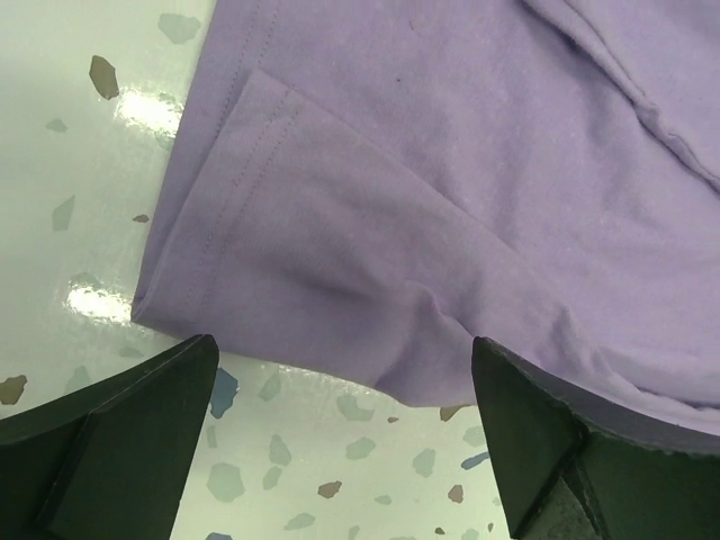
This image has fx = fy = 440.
[request] How far does the camera sit from point (x=407, y=290) (m)? Answer in a sentence.
[reply] That's 0.192 meters.
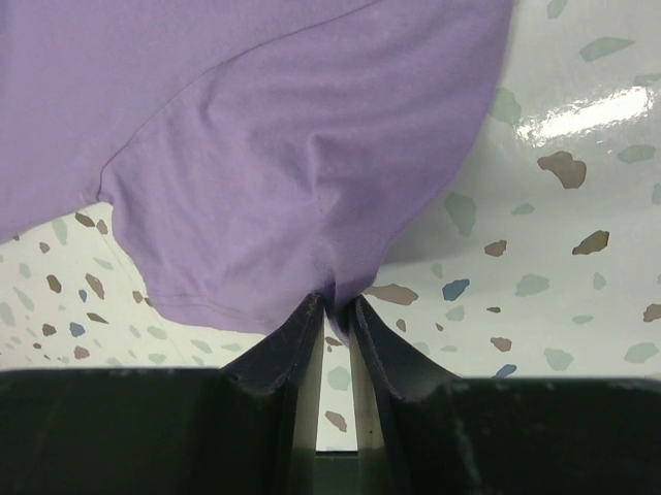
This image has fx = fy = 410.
[request] How far does the camera sit from point (x=257, y=48) (m)? Answer in a sentence.
[reply] That's 0.172 meters.
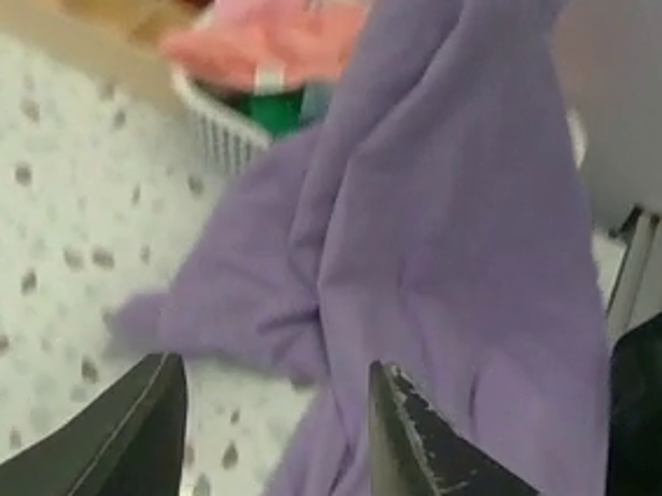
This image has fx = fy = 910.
[request] How far does the camera sit from point (x=15, y=387) (m)? Answer in a sentence.
[reply] That's 0.642 meters.
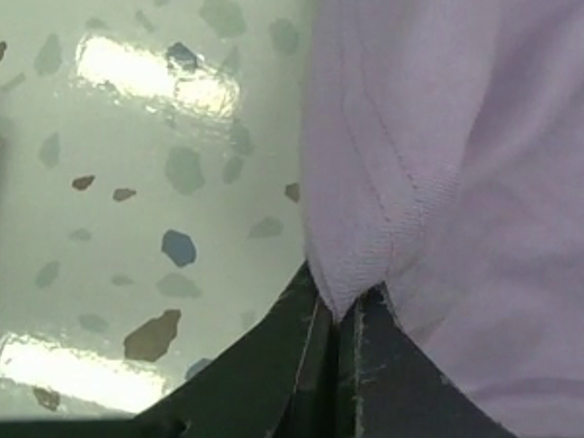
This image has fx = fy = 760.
[request] How far does the camera sit from point (x=565, y=328) (m)? Answer in a sentence.
[reply] That's 0.306 meters.
